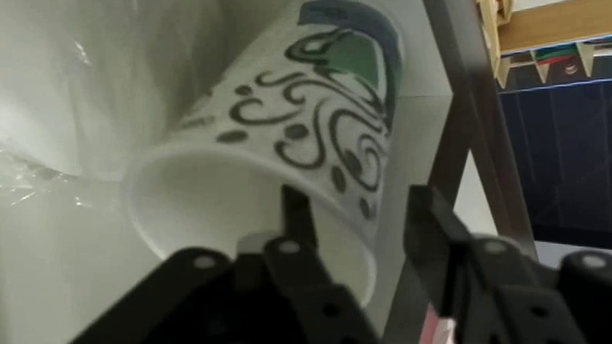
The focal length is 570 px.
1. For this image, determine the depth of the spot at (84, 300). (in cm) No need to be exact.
31 cm.
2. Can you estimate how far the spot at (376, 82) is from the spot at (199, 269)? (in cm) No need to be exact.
11 cm.
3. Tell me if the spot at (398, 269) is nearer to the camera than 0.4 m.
Yes.
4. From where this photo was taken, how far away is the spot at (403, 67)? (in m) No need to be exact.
0.26 m.
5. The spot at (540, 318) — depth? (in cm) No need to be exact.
10 cm.
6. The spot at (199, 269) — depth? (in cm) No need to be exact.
11 cm.
